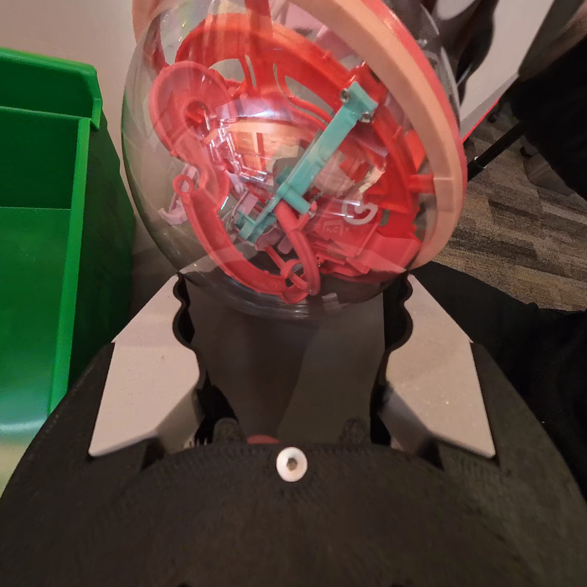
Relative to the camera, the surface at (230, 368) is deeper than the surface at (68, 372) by 10.7 cm.
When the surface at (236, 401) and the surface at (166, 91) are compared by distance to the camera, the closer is the surface at (166, 91).
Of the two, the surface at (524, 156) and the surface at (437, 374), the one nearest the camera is the surface at (437, 374).
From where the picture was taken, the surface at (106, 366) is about 7.5 cm away.
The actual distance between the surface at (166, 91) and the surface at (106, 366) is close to 8.8 cm.
